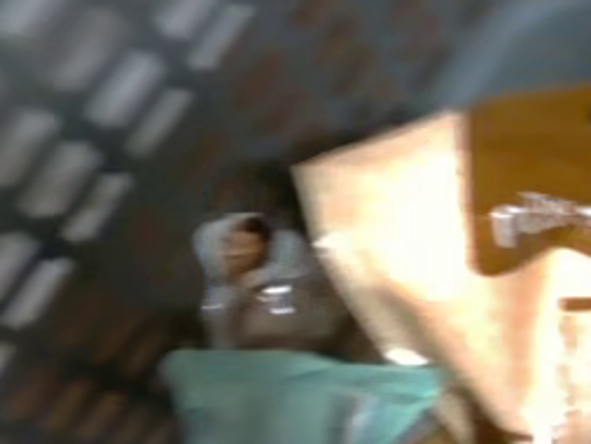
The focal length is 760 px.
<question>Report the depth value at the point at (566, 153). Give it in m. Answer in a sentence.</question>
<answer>In this image, the depth of the point at (566, 153) is roughly 0.201m.</answer>
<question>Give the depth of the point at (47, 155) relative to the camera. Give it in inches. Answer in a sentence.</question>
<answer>Relative to the camera, the point at (47, 155) sits at a depth of 9.0in.</answer>
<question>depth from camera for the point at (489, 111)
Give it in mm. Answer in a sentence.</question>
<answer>The camera is separated from the point at (489, 111) by 200mm.</answer>
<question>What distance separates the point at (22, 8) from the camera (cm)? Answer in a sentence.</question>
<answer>The estimated depth of the point at (22, 8) from the camera is 20.1cm.</answer>
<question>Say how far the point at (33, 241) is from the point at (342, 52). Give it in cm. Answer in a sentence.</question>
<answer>From the point at (33, 241) to the point at (342, 52) it is 14.6cm.</answer>
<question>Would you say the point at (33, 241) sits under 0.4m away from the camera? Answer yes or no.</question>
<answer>Yes.</answer>
